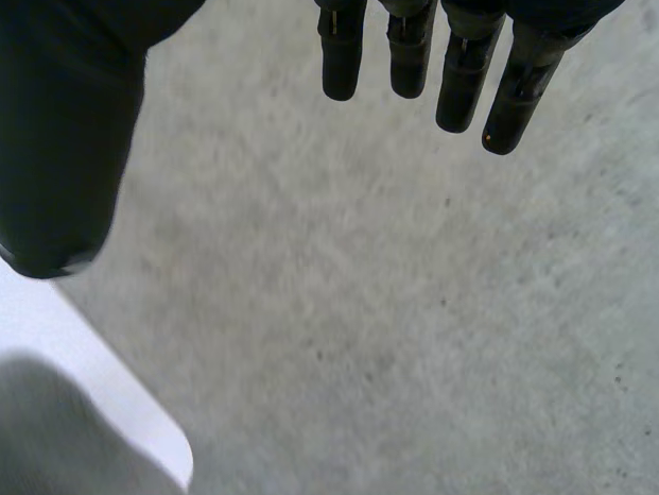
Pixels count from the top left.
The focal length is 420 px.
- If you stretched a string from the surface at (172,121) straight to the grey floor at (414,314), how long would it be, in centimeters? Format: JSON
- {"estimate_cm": 39}
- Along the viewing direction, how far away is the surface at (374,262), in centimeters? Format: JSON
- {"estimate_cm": 55}
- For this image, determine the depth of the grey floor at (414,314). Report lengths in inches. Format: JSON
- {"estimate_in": 22}
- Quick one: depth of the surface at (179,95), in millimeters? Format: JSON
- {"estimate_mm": 502}
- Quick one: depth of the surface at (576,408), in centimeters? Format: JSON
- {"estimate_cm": 59}
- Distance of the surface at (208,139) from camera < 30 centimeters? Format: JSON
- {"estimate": false}
